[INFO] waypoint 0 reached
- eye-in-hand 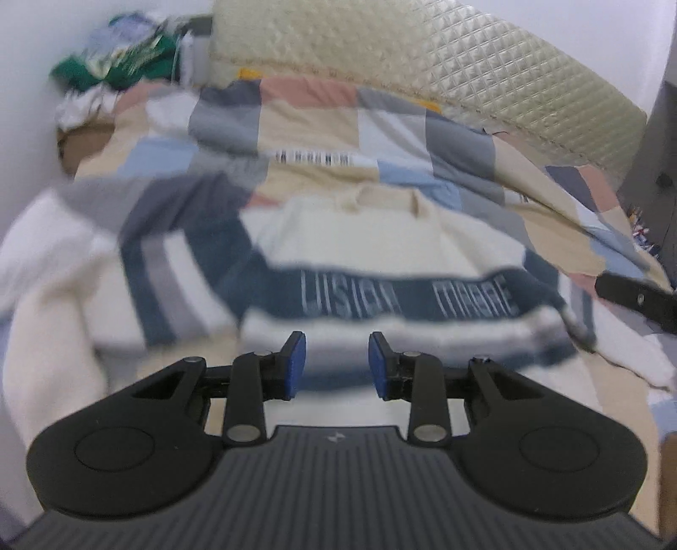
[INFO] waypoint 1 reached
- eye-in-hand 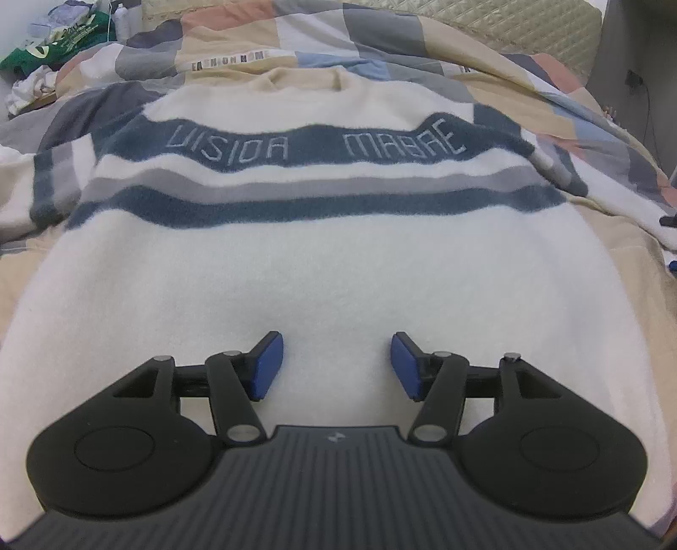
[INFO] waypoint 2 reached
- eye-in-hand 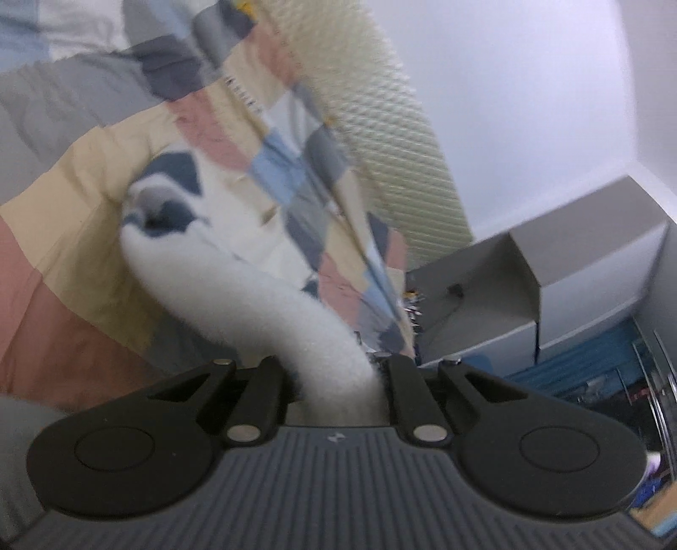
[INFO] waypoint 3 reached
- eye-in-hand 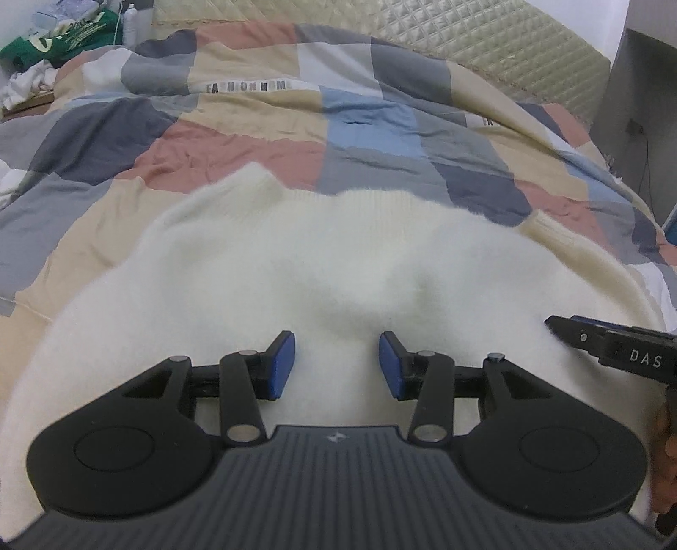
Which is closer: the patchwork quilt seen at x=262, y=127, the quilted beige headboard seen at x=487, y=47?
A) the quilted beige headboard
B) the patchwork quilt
B

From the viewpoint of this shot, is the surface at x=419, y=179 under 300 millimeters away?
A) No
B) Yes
A

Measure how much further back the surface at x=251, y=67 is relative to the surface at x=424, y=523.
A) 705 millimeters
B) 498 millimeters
B

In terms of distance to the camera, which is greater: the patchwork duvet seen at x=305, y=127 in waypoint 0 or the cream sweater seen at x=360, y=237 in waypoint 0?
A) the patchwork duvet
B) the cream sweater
A

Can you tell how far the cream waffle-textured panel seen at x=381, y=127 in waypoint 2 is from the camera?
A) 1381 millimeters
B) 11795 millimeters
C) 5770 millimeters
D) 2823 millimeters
A

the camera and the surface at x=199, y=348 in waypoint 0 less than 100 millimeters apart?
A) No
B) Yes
A

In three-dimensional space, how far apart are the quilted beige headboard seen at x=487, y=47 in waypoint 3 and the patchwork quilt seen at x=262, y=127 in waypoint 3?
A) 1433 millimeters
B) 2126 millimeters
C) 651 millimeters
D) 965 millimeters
D

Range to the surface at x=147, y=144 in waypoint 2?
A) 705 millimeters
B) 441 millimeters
B

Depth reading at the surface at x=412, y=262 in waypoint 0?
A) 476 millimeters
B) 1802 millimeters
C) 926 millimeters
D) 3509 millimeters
A

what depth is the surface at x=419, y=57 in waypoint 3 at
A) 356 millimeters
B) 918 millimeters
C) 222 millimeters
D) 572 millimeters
D

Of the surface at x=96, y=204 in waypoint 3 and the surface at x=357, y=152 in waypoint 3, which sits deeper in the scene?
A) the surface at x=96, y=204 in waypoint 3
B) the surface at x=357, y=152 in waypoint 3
B

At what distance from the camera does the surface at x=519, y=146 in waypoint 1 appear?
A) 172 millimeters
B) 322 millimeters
B

